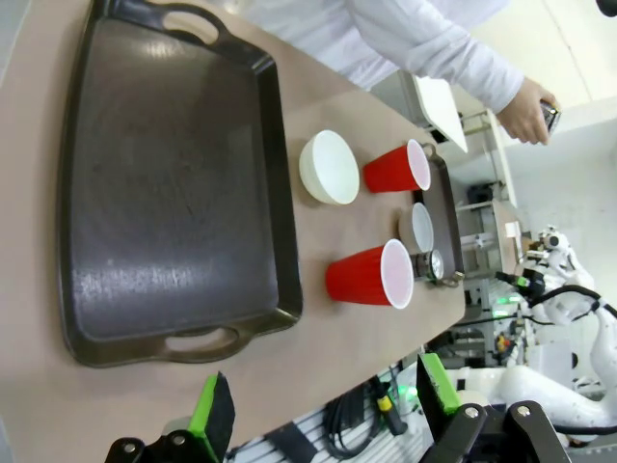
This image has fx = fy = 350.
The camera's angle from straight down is 52°.
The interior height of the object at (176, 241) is 2.2 centimeters.
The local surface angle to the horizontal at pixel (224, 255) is 0°.
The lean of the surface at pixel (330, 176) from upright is 88°.
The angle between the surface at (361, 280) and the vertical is 10°.
